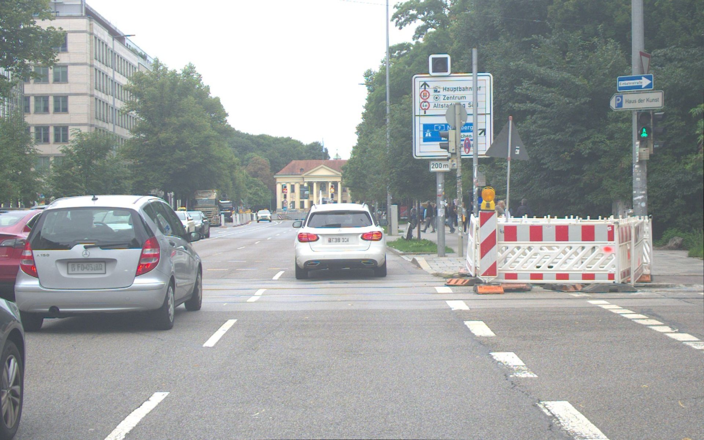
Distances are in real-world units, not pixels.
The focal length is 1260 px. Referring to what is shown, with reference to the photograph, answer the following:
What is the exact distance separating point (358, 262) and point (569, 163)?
19.2 metres

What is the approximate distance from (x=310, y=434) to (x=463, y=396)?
2063mm

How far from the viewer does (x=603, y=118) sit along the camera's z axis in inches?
1602

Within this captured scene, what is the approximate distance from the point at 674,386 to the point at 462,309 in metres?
6.80

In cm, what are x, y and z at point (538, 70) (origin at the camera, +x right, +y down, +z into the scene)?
(647, -492, 4304)

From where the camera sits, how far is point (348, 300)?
749 inches

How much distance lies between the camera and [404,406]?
30.8ft

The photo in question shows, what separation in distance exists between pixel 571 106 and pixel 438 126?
5.53 meters

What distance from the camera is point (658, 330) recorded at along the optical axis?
1435 cm

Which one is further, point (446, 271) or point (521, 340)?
point (446, 271)

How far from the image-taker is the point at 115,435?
812 cm

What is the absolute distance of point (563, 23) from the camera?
149 ft

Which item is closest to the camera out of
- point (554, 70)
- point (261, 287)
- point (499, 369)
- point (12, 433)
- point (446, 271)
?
point (12, 433)

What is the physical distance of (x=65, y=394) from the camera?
9953 millimetres

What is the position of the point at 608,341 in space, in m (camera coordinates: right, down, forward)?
(2.75, 1.33, 13.36)

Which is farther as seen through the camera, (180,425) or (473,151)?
(473,151)

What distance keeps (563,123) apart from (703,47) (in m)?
5.06

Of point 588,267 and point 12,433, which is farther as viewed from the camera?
point 588,267

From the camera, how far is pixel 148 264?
1363 centimetres

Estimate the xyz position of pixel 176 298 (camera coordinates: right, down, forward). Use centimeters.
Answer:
(-196, 94, 1428)

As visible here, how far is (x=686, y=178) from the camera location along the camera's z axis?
37.4 metres

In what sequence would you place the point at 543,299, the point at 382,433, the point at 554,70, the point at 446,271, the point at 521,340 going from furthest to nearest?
the point at 554,70
the point at 446,271
the point at 543,299
the point at 521,340
the point at 382,433

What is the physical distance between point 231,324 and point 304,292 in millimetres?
5596
